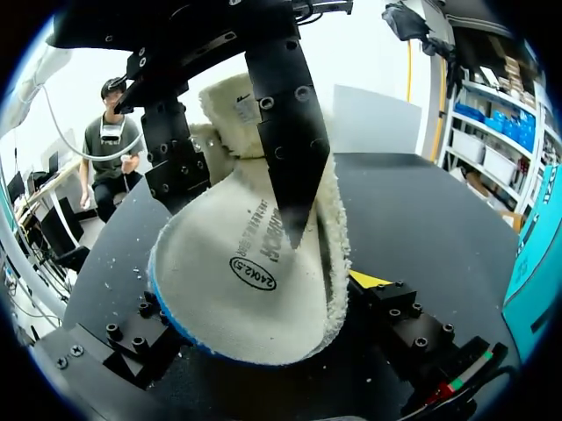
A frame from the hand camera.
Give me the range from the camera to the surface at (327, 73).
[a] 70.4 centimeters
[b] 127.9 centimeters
[b]
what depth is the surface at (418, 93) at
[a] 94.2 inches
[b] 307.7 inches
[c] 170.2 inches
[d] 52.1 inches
[d]
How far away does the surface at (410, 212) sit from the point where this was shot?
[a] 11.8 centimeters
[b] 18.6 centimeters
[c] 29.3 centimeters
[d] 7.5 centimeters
[b]
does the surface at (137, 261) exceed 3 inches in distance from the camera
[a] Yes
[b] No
[a]
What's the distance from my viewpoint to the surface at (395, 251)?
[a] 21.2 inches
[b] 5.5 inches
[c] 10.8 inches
[b]
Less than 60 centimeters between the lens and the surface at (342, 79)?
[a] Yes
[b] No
[b]
